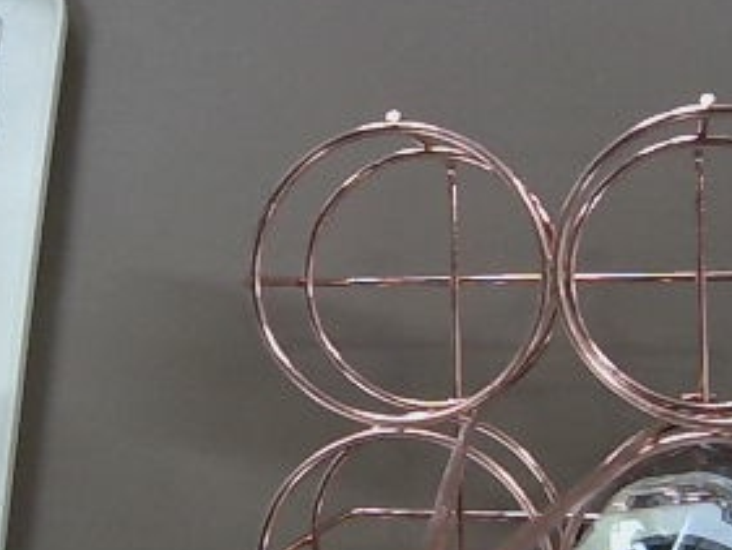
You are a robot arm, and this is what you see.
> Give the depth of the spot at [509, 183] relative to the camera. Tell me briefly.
The z-distance from the camera to the spot at [509, 183] is 50.7 centimeters.
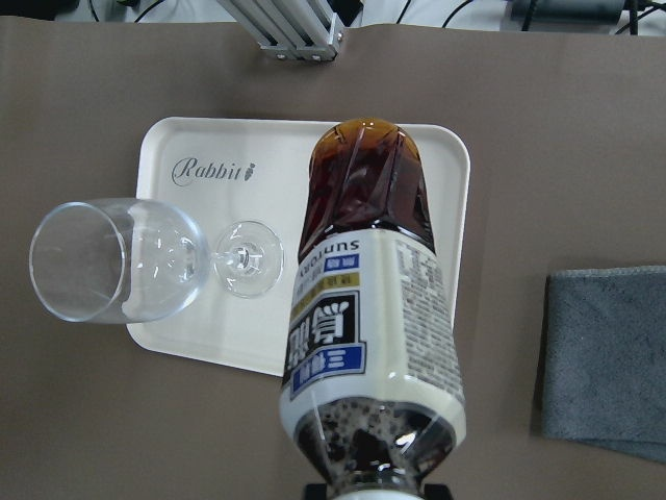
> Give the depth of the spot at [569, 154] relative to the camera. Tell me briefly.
The z-distance from the camera to the spot at [569, 154] is 36.4 centimeters.
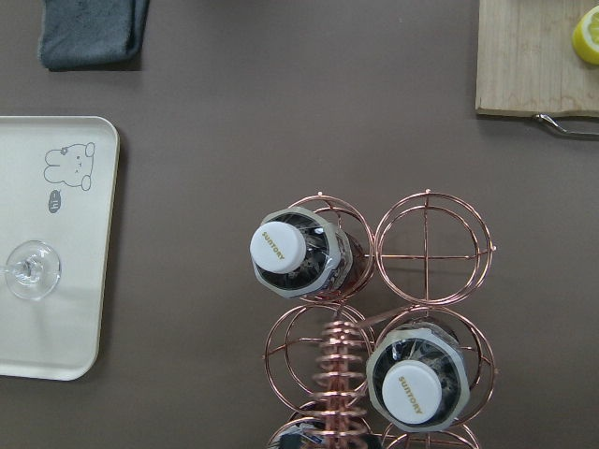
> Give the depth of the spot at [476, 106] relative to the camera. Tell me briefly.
The z-distance from the camera to the spot at [476, 106] is 47.4 centimeters.
